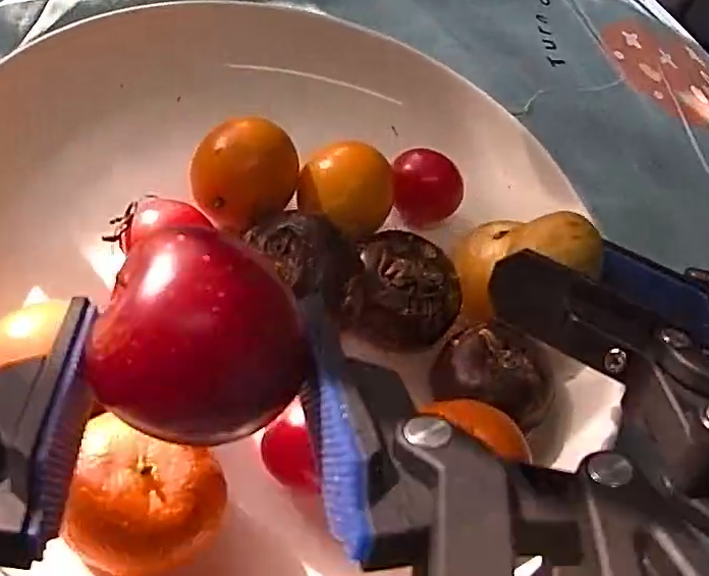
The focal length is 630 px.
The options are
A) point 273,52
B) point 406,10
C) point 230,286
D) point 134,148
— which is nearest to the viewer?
point 230,286

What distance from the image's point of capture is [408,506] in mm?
79

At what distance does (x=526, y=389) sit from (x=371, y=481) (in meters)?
0.126

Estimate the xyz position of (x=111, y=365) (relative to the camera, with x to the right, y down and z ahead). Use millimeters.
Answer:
(-37, 13, 93)

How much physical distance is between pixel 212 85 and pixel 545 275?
0.172m

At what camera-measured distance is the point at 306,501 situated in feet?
0.593

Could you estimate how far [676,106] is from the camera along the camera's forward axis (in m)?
0.366

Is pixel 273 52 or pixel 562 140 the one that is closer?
pixel 273 52

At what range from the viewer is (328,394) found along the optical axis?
0.098m

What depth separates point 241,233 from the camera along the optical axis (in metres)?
0.208

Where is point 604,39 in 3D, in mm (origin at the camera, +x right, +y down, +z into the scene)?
(183, -158, 389)

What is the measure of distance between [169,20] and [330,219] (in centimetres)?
11.5

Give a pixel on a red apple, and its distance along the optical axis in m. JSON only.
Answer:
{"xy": [195, 337], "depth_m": 0.093}

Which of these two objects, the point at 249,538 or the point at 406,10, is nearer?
the point at 249,538

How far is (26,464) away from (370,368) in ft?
0.180

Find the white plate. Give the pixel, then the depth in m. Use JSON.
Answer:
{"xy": [11, 118], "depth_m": 0.197}

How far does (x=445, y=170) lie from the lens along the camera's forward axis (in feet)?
0.783

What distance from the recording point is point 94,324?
10.0 cm

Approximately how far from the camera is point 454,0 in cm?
36.6
